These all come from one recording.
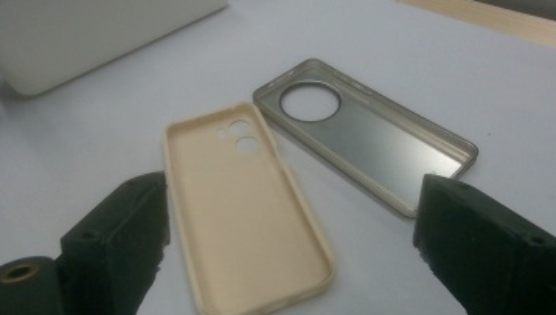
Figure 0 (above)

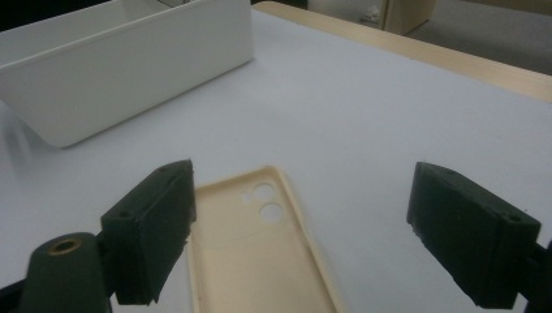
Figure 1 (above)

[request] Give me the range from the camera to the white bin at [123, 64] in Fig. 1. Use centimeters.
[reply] 27.6 cm.
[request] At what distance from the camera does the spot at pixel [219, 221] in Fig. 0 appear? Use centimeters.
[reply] 21.6 cm.
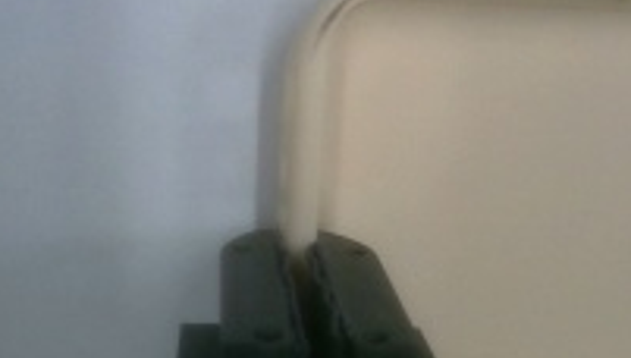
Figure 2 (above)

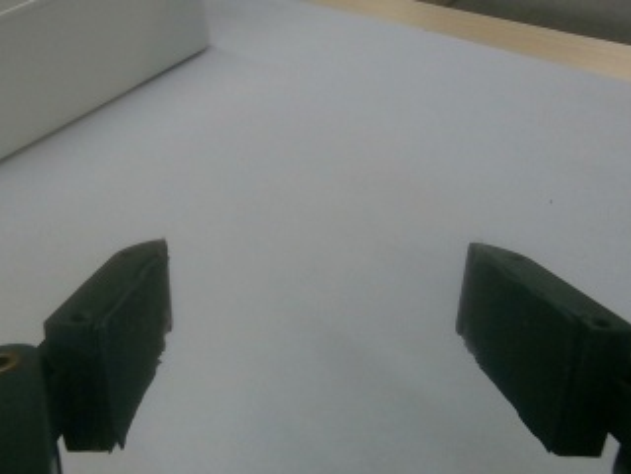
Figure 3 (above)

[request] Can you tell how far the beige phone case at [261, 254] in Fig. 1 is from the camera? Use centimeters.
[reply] 18.9 cm.
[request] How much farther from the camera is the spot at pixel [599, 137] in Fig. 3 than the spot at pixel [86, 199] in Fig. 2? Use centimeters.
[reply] 17.5 cm.
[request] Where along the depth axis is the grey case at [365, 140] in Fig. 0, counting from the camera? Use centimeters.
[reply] 25.4 cm.
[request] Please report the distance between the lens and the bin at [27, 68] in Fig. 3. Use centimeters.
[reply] 29.2 cm.
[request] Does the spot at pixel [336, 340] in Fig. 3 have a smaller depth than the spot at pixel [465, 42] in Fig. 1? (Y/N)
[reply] Y.
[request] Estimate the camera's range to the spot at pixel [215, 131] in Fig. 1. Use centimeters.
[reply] 28.6 cm.
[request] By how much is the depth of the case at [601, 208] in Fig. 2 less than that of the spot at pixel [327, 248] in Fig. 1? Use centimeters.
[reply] 7.2 cm.
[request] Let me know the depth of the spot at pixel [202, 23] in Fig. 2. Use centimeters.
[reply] 10.1 cm.
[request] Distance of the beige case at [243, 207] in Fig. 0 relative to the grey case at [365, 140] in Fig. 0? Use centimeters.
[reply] 10.4 cm.
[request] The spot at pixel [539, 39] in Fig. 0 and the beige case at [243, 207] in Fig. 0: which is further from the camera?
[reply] The spot at pixel [539, 39] in Fig. 0.
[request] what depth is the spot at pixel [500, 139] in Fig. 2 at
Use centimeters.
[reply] 11.2 cm.
